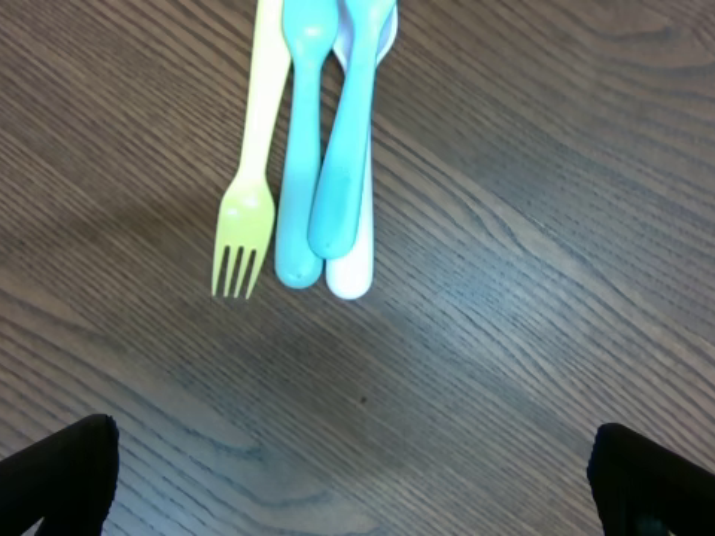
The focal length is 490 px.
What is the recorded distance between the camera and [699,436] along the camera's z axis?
0.235 m

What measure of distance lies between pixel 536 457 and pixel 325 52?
217mm

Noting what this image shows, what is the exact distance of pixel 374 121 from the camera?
234 millimetres

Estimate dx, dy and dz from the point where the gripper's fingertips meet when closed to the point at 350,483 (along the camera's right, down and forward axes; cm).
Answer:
(-0.2, 6.8, 13.4)

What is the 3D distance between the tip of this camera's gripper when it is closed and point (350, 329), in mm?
136

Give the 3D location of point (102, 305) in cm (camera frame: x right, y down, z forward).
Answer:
(-12.0, 1.8, 22.7)

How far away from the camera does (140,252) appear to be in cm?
22.8

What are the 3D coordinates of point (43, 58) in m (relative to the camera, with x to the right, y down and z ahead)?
(-0.150, -0.100, 0.229)

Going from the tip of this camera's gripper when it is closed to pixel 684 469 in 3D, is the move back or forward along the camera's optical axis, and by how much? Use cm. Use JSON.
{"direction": "back", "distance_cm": 2.3}

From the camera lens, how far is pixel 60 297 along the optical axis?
226 millimetres

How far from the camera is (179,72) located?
0.231m

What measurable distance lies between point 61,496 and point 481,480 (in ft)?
0.651

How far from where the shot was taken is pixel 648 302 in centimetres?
23.6

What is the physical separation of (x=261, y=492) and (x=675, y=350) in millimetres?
213

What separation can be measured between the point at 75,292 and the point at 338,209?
0.429 ft

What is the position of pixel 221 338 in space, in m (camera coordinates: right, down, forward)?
(-0.064, 0.033, 0.228)

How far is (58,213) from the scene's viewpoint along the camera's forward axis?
0.744 feet

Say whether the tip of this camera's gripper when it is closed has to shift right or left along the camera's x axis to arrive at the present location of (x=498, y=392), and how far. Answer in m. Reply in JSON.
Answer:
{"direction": "right", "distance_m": 0.069}

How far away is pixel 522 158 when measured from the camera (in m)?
0.236

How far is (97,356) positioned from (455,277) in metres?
0.173

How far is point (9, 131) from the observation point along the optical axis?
22.7 cm

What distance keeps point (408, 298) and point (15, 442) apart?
0.644 ft
